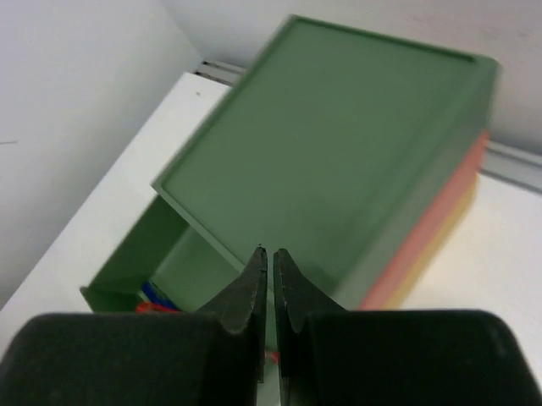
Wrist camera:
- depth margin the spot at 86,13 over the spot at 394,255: 39.3 cm
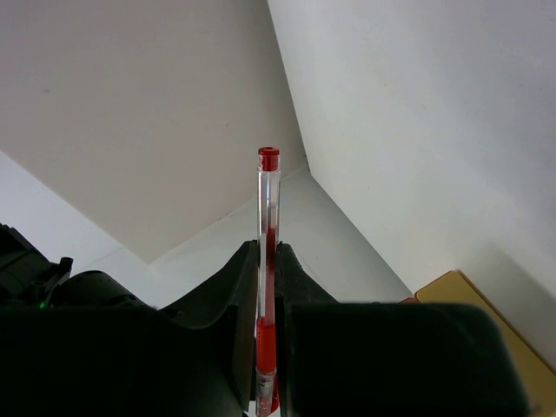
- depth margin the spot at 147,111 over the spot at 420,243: 16.8 cm
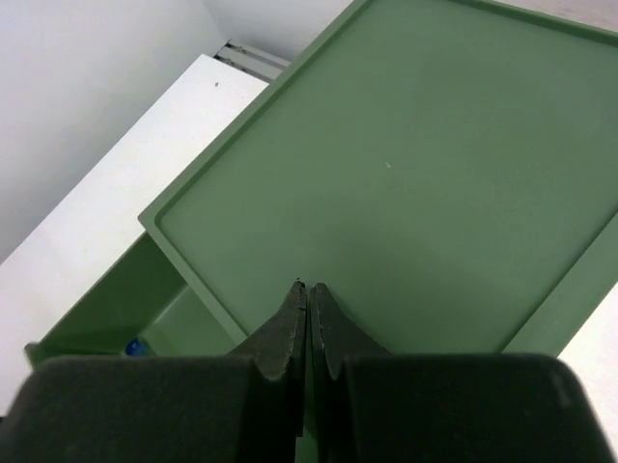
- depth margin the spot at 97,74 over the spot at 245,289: 44.9 cm
